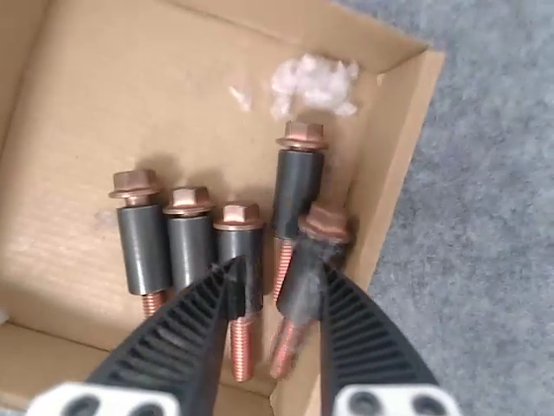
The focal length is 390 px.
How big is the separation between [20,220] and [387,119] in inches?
6.20

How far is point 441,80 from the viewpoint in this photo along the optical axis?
0.561ft

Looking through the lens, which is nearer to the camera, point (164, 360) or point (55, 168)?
point (164, 360)

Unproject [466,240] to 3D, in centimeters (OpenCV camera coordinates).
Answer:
(8.1, 1.4, 17.5)

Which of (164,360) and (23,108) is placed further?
(23,108)

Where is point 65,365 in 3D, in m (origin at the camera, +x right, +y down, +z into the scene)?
(-0.088, 0.063, 0.157)

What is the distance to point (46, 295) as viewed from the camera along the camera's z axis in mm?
169

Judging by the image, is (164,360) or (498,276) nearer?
(164,360)

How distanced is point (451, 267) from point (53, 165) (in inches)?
7.00

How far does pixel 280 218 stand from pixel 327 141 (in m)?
0.040

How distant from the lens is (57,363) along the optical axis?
15.6cm

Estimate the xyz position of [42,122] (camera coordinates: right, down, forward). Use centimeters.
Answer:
(-10.1, -3.6, 16.3)

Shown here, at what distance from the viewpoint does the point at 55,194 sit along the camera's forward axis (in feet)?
0.545

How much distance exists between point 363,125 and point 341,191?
0.099 ft

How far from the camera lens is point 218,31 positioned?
0.166 metres

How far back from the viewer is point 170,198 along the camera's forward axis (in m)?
0.163

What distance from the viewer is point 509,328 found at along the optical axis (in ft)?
0.571

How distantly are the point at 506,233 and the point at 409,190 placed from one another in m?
0.048

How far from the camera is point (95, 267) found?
0.169 m

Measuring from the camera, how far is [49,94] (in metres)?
0.163

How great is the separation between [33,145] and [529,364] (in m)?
0.234
